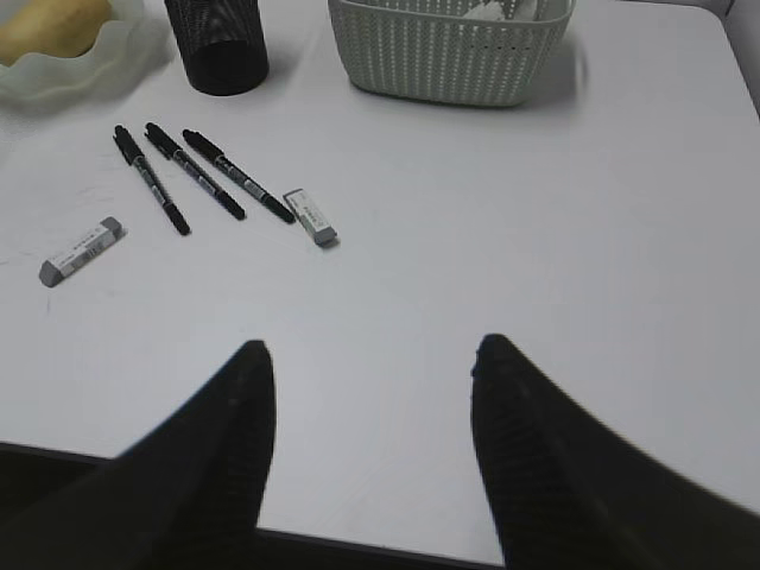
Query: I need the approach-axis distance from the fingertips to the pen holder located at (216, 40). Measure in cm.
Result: approximately 41.2 cm
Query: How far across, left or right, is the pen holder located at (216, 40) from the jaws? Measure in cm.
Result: left: 12.2 cm
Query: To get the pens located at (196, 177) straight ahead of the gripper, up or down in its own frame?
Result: down
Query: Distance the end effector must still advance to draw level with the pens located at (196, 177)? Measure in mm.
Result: approximately 336 mm
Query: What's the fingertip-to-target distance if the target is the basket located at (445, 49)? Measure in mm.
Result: approximately 389 mm
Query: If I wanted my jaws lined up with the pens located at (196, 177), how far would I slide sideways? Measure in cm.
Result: left: 13.1 cm
